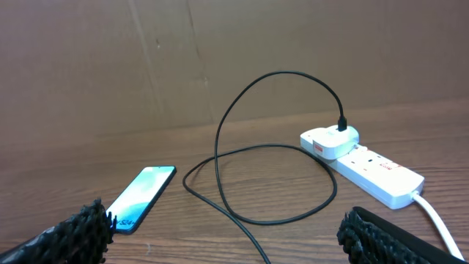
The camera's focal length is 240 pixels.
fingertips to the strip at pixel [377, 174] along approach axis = 20.0 cm
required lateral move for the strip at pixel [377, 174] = right
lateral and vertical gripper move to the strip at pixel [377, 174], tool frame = right 19.8 cm; down 11.7 cm
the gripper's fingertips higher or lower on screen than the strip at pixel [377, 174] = lower
